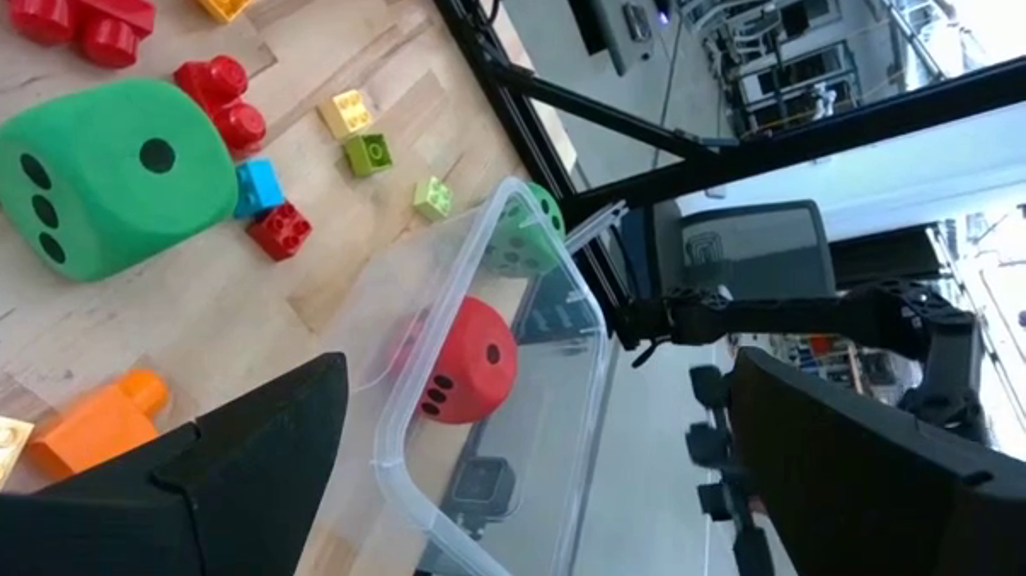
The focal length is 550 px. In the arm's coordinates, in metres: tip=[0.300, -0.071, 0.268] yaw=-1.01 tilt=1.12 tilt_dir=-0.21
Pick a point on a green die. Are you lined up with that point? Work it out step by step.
Green die: pixel (111, 169)
Going straight down, the gripper lands at: (47, 432)
Offset right in the image ≈ -0.017 m (measured in the arm's xy plane; from this camera angle, the point appears right of the landing spot)
Offset up in the image ≈ 0.110 m
Image right, in the arm's axes = (cos(yaw), sin(yaw)) = (cos(-1.01), sin(-1.01)) = (0.532, -0.847)
Image up, in the arm's axes = (-sin(yaw), cos(yaw)) = (0.847, 0.532)
Move = offset right × image right + offset up × image up = -0.017 × (0.532, -0.847) + 0.110 × (0.847, 0.532) = (0.084, 0.073) m
New position = tip + move = (0.300, -0.071) + (0.084, 0.073) = (0.384, 0.002) m
Distance to move = √(0.084² + 0.073²) = 0.111 m
Lined up (within 0.02 m)? 0.111 ≥ 0.02, so no
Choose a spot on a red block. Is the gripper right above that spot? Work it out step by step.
Red block: pixel (213, 82)
Going straight down, the gripper lands at: (47, 432)
Offset right in the image ≈ 0.039 m
Offset up in the image ≈ 0.218 m
Image right, in the arm's axes = (cos(yaw), sin(yaw)) = (cos(-1.01), sin(-1.01)) = (0.532, -0.847)
Image up, in the arm's axes = (-sin(yaw), cos(yaw)) = (0.847, 0.532)
Move = offset right × image right + offset up × image up = 0.039 × (0.532, -0.847) + 0.218 × (0.847, 0.532) = (0.205, 0.083) m
New position = tip + move = (0.300, -0.071) + (0.205, 0.083) = (0.505, 0.012) m
Distance to move = √(0.205² + 0.083²) = 0.221 m
Lined up (within 0.02 m)? 0.221 ≥ 0.02, so no
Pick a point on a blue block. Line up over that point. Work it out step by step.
Blue block: pixel (259, 186)
Going straight down, the gripper lands at: (47, 432)
Offset right in the image ≈ 0.081 m
Offset up in the image ≈ 0.161 m
Image right, in the arm's axes = (cos(yaw), sin(yaw)) = (cos(-1.01), sin(-1.01)) = (0.532, -0.847)
Image up, in the arm's axes = (-sin(yaw), cos(yaw)) = (0.847, 0.532)
Move = offset right × image right + offset up × image up = 0.081 × (0.532, -0.847) + 0.161 × (0.847, 0.532) = (0.179, 0.017) m
New position = tip + move = (0.300, -0.071) + (0.179, 0.017) = (0.479, -0.054) m
Distance to move = √(0.179² + 0.017²) = 0.180 m
Lined up before moving (within 0.02 m)? 0.180 ≥ 0.02, so no
